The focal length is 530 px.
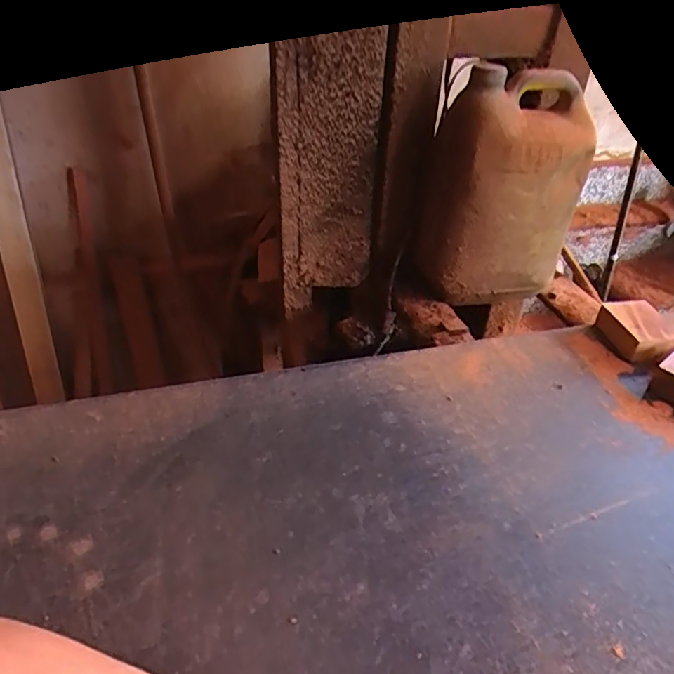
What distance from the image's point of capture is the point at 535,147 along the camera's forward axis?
2.036ft

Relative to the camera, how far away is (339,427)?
0.47m

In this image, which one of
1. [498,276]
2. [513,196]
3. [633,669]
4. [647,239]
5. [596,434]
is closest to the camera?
[633,669]

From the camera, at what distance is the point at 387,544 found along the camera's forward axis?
1.264 ft

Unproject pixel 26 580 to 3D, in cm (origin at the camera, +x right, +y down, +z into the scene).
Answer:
(-20.5, 16.1, 35.3)

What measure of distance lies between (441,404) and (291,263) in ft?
1.08

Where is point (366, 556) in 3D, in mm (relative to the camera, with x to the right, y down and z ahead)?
(21, 155, 378)

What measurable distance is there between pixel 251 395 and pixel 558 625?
0.30 meters

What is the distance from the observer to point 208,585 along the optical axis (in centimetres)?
35.6

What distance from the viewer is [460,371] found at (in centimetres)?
54.5

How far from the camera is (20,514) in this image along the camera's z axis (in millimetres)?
389

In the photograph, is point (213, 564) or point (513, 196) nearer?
point (213, 564)

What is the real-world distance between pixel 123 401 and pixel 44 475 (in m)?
0.09

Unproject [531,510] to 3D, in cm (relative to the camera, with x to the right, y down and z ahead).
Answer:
(15.1, 13.4, 41.3)

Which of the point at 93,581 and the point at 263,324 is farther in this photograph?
the point at 263,324

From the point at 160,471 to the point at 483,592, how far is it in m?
0.26

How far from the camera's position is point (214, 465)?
433mm

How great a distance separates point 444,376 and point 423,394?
0.04 m

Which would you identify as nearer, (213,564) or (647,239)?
(213,564)

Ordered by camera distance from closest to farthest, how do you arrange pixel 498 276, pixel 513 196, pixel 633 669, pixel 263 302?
pixel 633 669
pixel 513 196
pixel 498 276
pixel 263 302

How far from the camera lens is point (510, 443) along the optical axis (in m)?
0.47

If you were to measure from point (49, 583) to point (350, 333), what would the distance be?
41.9 cm

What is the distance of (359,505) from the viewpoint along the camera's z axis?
1.351ft
